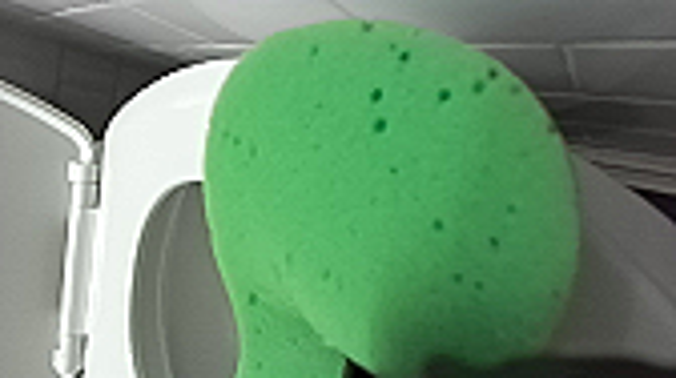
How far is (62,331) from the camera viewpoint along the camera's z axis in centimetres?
34.6

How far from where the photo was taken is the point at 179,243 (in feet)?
1.203

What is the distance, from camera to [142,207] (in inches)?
12.08

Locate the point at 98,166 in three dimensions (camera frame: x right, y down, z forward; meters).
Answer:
(-0.231, -0.025, 0.351)

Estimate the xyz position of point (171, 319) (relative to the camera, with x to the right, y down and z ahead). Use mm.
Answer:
(-167, 135, 371)

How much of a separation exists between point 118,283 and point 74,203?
94mm

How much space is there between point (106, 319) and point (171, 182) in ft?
0.530

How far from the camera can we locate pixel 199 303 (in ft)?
1.282

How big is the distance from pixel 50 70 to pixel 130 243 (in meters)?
0.442

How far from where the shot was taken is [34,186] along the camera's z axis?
331mm

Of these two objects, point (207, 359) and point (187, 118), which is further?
point (207, 359)

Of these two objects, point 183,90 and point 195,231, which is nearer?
point 183,90

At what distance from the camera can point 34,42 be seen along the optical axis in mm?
539

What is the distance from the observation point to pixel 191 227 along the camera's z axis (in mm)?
369

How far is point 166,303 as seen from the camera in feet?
1.209

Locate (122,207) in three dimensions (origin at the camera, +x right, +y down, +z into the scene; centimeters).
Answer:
(-18.9, 1.4, 32.2)

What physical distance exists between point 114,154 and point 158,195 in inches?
3.11

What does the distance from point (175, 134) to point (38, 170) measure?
0.550 ft

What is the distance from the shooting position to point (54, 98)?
580 millimetres

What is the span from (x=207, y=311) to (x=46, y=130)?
243 mm

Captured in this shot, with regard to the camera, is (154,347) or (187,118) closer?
(187,118)
